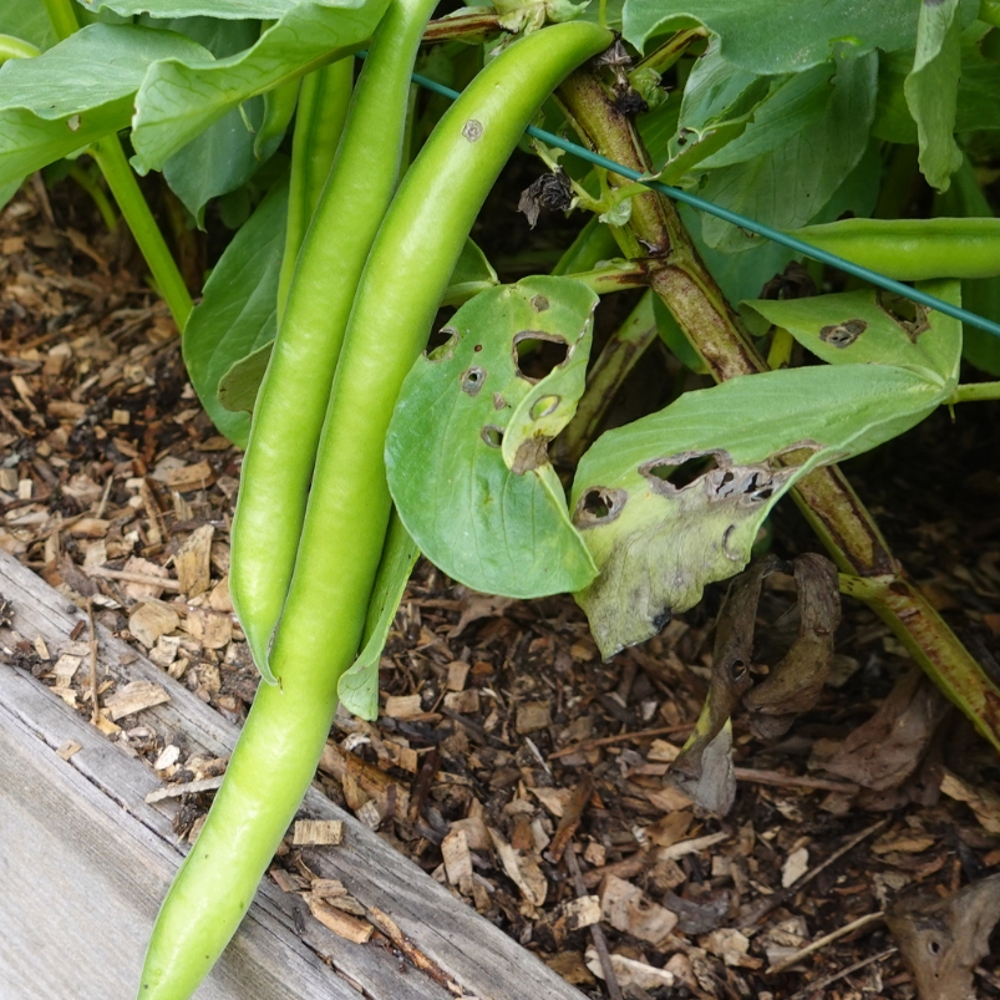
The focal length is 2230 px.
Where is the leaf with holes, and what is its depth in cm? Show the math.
Location: (722, 481)
Edges: (578, 597), (899, 366)
Size in pixels = √((899 − 578)² + (597 − 366)²) = 395 px
Real size ≈ 10.6 cm
Distance from the camera = focal length × real size ÷ size in pixels = 2230 × 10.6 ÷ 395 = 59.8 cm
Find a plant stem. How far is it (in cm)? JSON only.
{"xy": [872, 548], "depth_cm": 67.0}
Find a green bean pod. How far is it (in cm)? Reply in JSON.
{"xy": [333, 299], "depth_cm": 63.2}
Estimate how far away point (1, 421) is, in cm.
94.1
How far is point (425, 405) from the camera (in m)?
0.610
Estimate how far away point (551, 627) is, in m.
0.831
